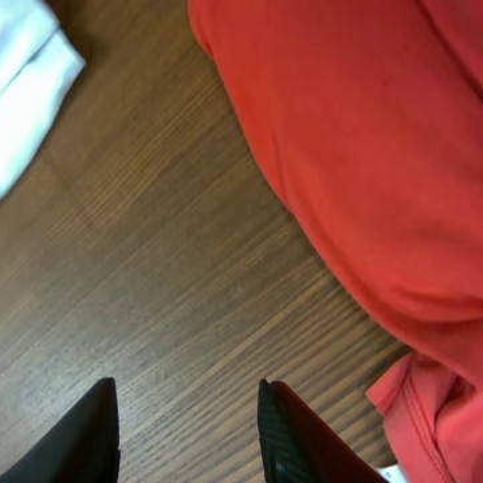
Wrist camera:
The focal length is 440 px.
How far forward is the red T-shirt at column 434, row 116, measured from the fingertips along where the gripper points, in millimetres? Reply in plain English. The remaining forward travel before the fingers are even with the red T-shirt at column 434, row 116 is 151 mm.
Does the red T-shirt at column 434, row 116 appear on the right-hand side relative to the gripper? Yes
